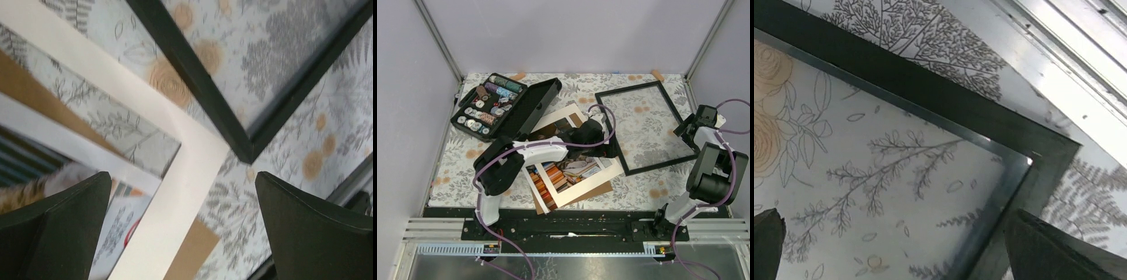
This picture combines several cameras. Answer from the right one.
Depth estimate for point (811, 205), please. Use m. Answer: Maybe 0.195 m.
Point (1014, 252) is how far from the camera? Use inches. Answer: I'd say 5.6 in.
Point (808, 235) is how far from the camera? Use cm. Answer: Its depth is about 19.7 cm.
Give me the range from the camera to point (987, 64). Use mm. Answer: Maybe 186 mm.
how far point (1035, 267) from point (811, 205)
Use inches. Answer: Approximately 4.8 in.
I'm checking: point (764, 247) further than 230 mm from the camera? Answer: No.
